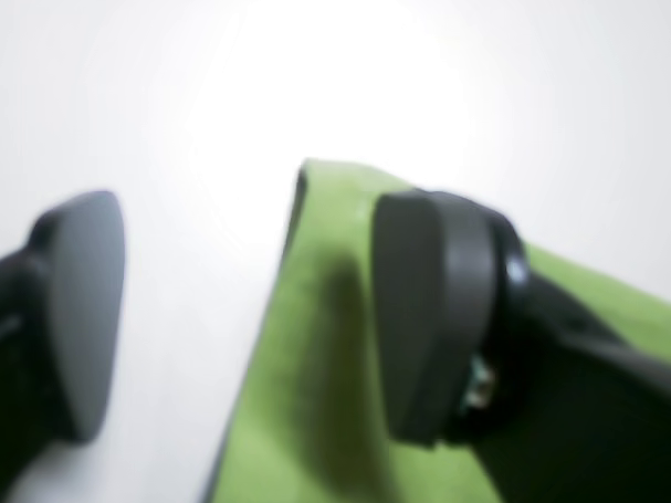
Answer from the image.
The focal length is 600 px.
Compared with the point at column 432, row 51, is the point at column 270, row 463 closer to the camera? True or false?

true

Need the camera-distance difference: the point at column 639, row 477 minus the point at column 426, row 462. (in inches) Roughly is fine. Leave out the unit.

-3

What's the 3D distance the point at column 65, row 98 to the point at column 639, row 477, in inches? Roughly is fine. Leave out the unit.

6

